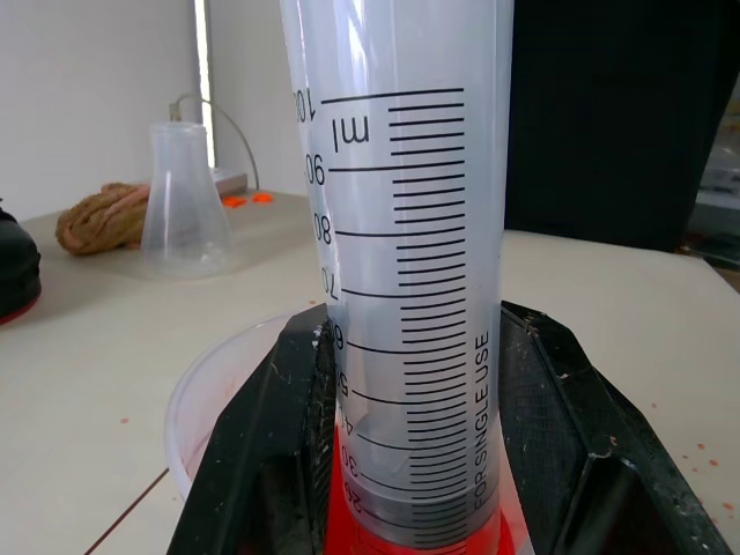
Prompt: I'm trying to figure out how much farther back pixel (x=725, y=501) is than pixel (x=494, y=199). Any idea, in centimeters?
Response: 13.6

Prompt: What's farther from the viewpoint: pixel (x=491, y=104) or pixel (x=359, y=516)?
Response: pixel (x=359, y=516)

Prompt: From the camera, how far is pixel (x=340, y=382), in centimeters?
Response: 9.1

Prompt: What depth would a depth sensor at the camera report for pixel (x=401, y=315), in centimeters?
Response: 7.8

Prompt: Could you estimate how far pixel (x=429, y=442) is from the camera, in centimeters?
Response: 8.6

